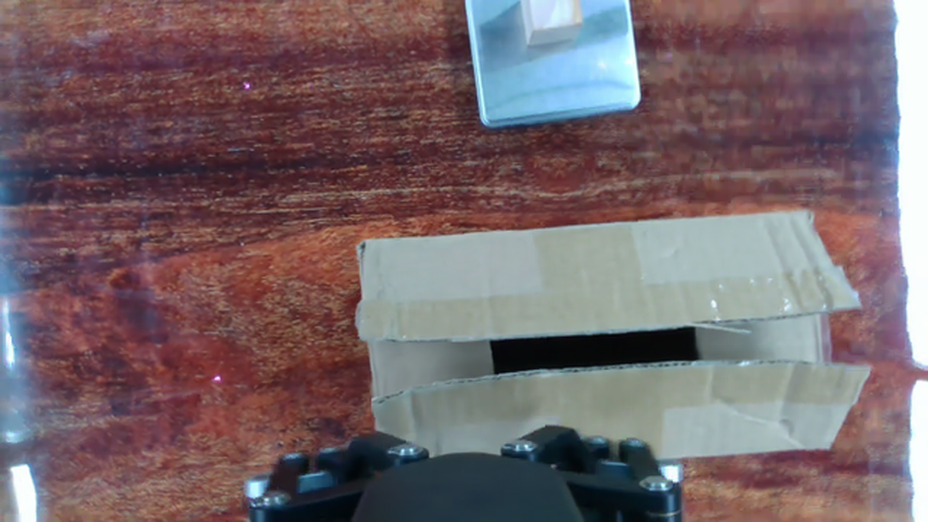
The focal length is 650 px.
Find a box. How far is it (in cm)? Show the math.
Position in the image: (732, 277)
Opposite edges: (372, 357), (825, 329)
Span in pixels = sqrt((825 - 372)^2 + (357 - 329)^2) = 454 px
Actual span: about 20.8 cm
Distance from the camera = focal length * actual span / span in pixels = 650 * 20.8 / 454 = 29.8 cm
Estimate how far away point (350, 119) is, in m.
0.444
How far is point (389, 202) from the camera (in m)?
0.445
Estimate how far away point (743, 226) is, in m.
0.300
